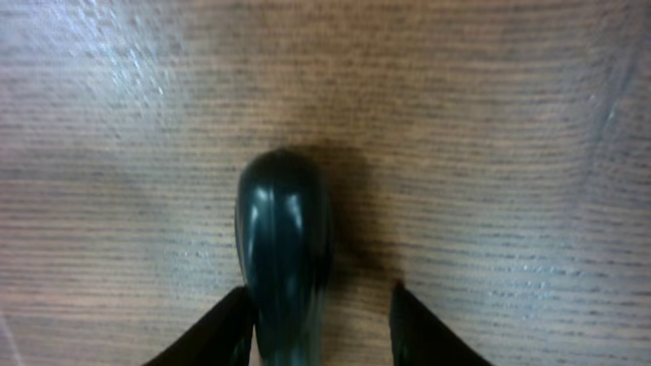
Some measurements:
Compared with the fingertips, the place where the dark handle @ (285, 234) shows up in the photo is higher.
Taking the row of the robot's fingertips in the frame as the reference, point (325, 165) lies above it.
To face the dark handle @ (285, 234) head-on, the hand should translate 8 mm left and 30 mm up.
